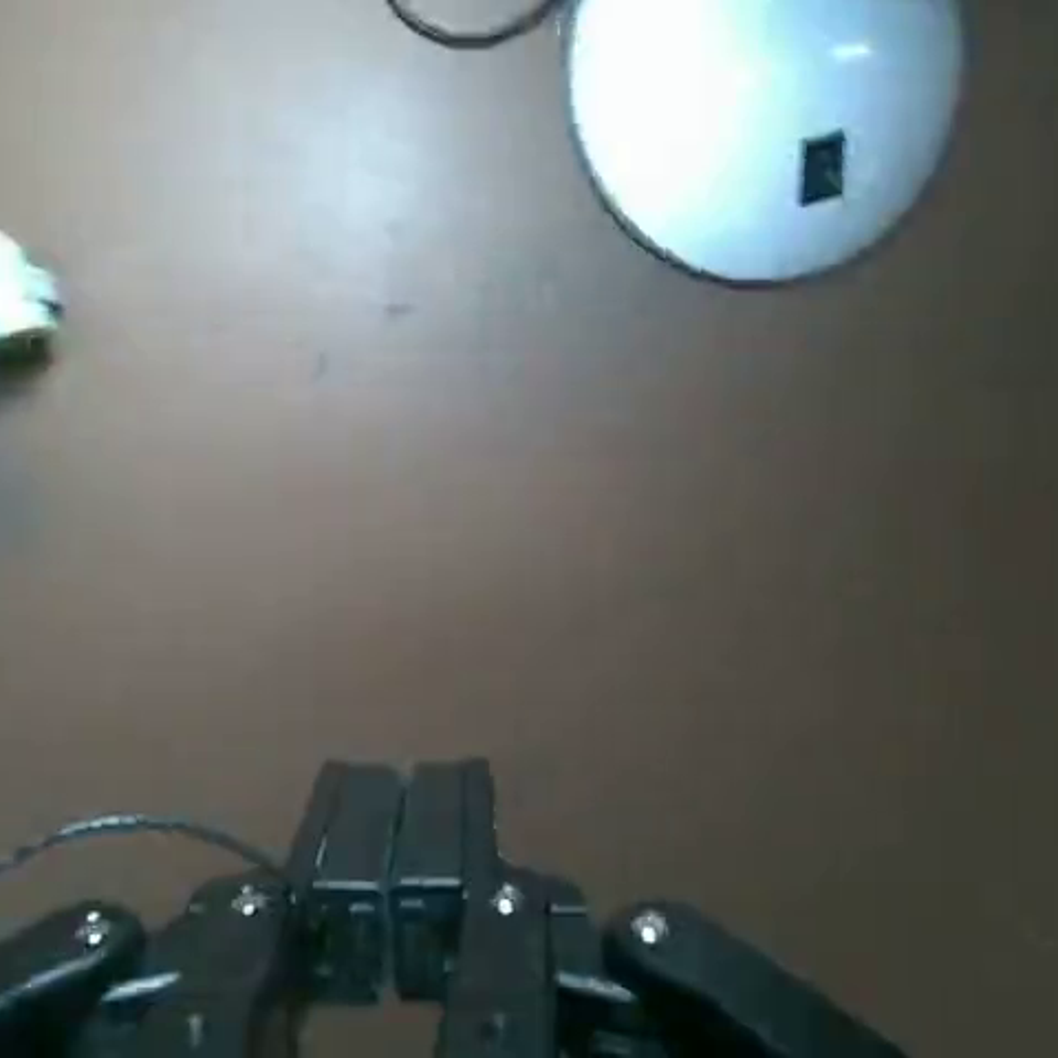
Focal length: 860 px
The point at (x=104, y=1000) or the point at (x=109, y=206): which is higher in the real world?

the point at (x=104, y=1000)

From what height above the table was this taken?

31.0 cm

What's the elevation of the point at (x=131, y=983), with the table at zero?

22.9 cm

